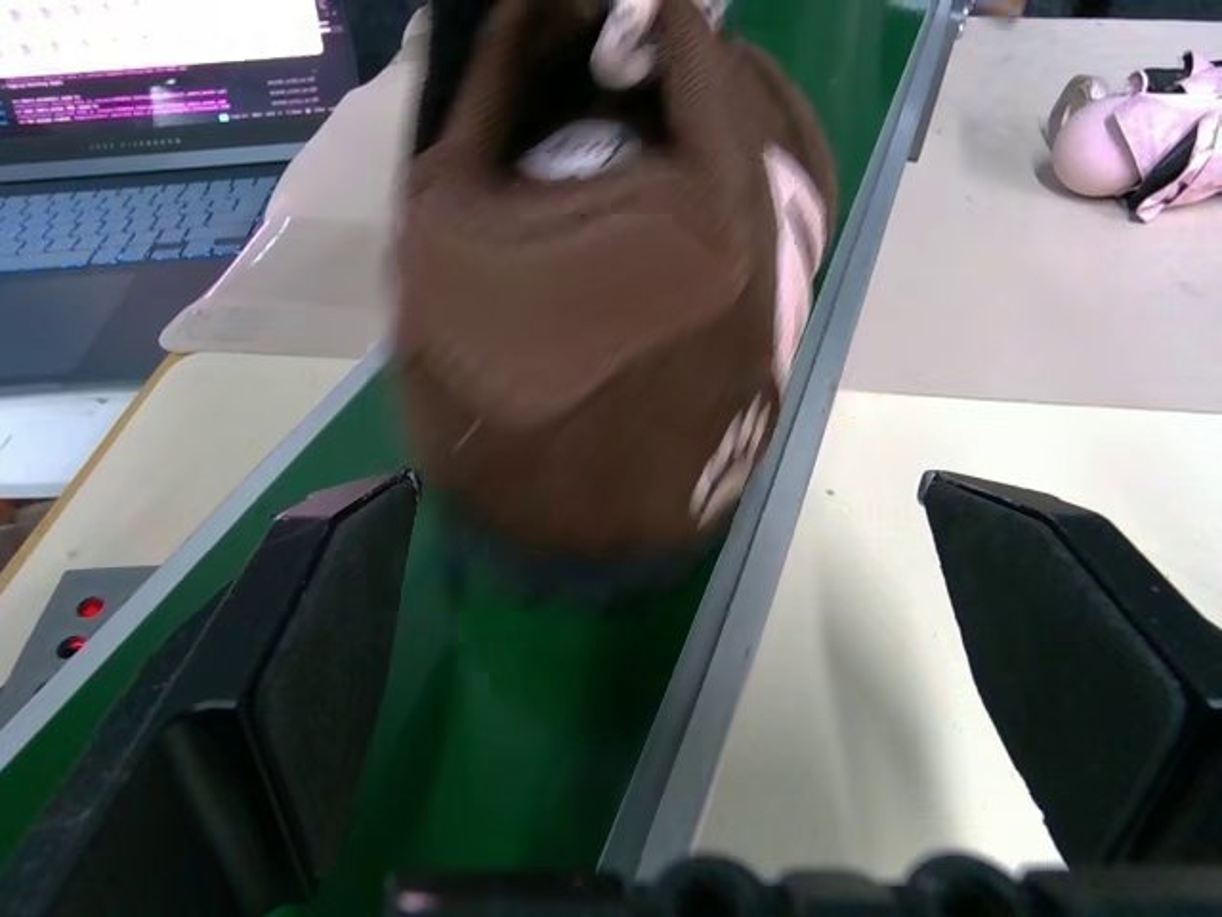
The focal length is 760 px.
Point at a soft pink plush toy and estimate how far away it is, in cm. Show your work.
Pixel: (1142, 144)
Edges: (1129, 79), (1158, 213)
Span in the image = sqrt((1158 - 1129)^2 + (213 - 79)^2) = 137 px
Actual span: about 5.9 cm
Depth = focal length * actual span / span in the image = 760 * 5.9 / 137 = 32.7 cm
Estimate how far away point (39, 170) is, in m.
0.50
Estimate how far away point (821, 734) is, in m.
0.16
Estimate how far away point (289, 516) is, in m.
0.08
